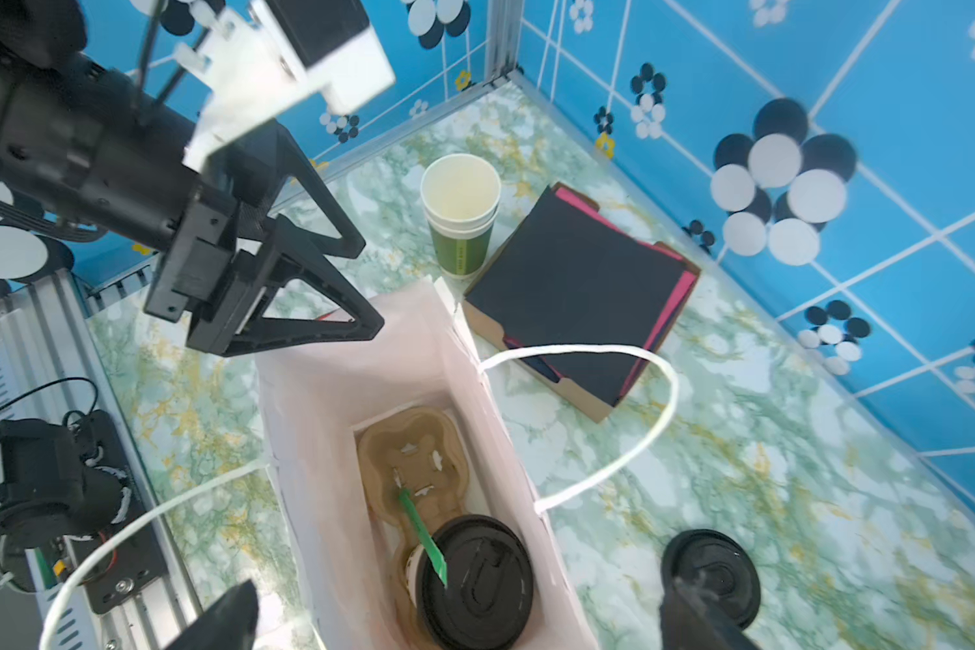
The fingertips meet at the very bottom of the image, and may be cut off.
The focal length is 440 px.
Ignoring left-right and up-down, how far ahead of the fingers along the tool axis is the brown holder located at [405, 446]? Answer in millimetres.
Approximately 321 millimetres.
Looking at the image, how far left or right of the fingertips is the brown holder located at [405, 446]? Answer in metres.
0.046 metres to the left.
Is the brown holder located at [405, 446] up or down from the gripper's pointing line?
Down.
